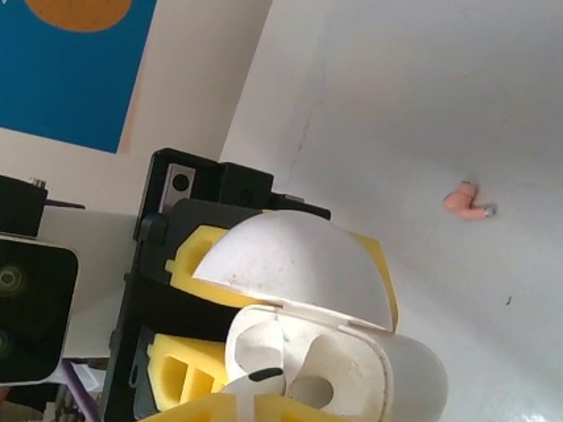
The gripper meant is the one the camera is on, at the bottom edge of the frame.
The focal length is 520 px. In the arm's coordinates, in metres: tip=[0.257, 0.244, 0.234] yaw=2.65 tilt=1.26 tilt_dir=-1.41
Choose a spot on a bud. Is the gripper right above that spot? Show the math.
Bud: at (261, 377)
Spot straight below the gripper: right of the picture
Error right in the picture ≈ -0.004 m
Error up in the picture ≈ 0.007 m
Picture right, in the arm's axes = (cos(yaw), sin(yaw)) = (cos(2.65), sin(2.65)) = (-0.882, 0.472)
Picture up, in the arm's axes = (-sin(yaw), cos(yaw)) = (-0.472, -0.882)
Move = error right · picture right + error up · picture up = -0.004 · (-0.882, 0.472) + 0.007 · (-0.472, -0.882) = (0.000, -0.008) m
Target = tip + move = (0.257, 0.244) + (0.000, -0.008) = (0.257, 0.236) m
Distance to move = √(0.000² + (-0.008)²) = 0.008 m
Lined up (within 0.02 m)? 0.008 < 0.02, so yes
